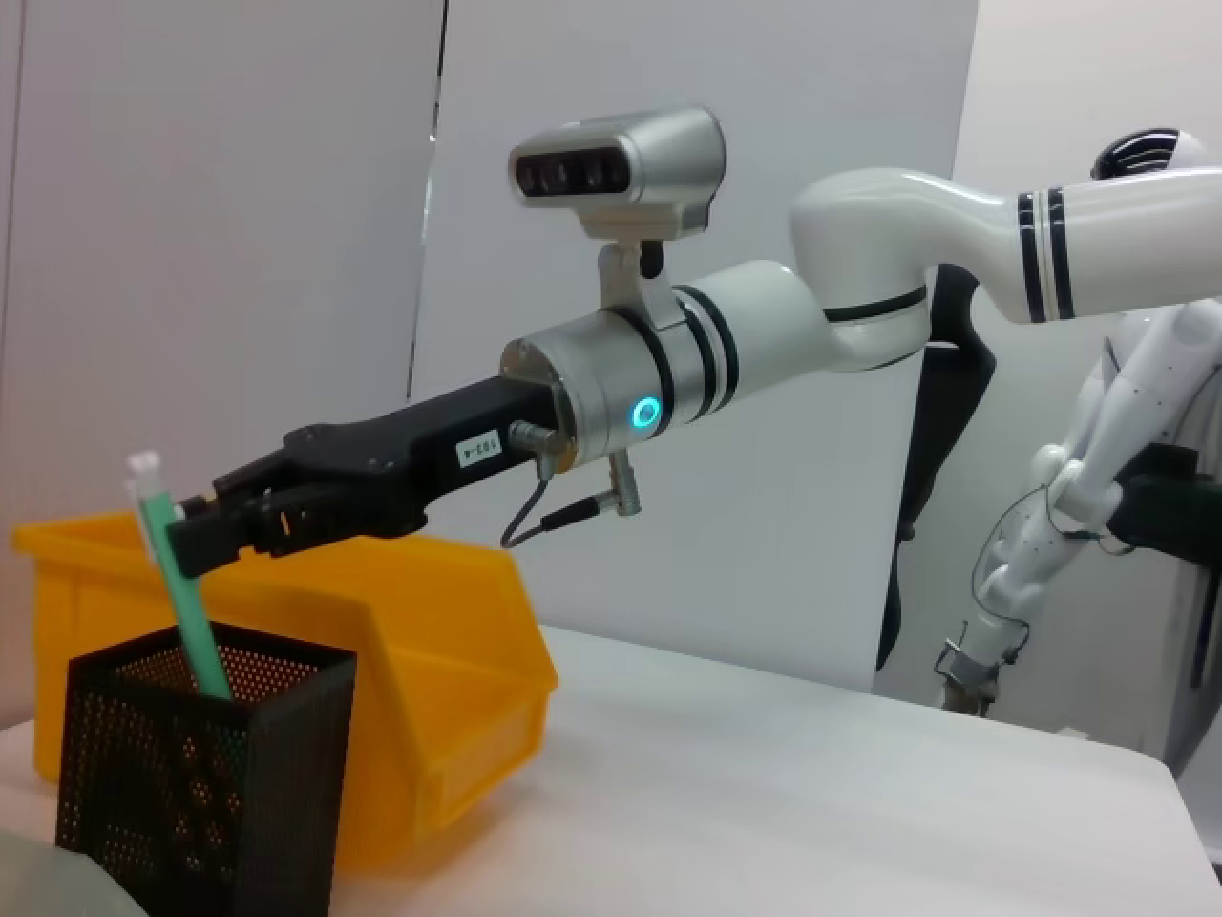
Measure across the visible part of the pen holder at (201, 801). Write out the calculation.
True size ≈ 9.5 cm
Opposite edges: (63, 759), (340, 784)
Size in pixels = √((340 − 63)² + (784 − 759)²) = 278 px
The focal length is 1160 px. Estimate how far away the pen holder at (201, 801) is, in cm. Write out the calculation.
Distance from the camera = focal length × true size / size in pixels = 1160 × 9.5 / 278 = 39.6 cm
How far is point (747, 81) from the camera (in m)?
0.849
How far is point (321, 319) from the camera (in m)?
0.818
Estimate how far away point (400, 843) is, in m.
0.476
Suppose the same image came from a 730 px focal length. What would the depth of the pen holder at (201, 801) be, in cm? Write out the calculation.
Distance from the camera = focal length × true size / size in pixels = 730 × 9.5 / 278 = 24.9 cm
